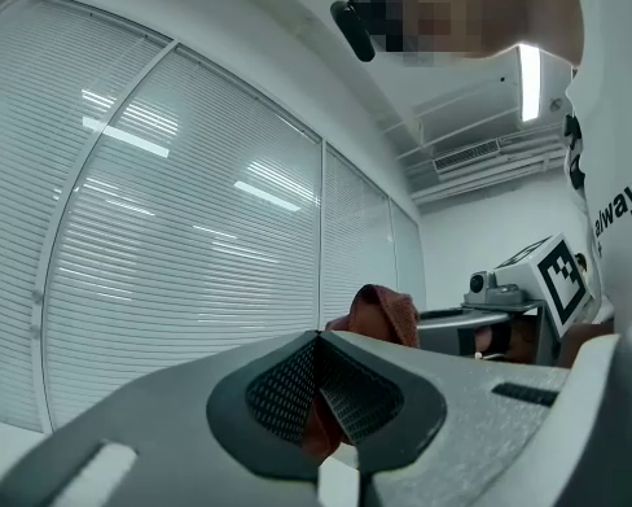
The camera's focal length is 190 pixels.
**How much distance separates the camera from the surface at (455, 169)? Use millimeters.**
Around 2256 mm

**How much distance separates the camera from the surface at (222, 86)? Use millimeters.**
Around 767 mm

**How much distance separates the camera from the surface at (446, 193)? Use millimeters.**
Around 2571 mm

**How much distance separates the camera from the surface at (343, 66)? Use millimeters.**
Around 1571 mm

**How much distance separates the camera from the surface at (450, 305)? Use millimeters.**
Around 2453 mm

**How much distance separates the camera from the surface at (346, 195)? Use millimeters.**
Around 1389 mm

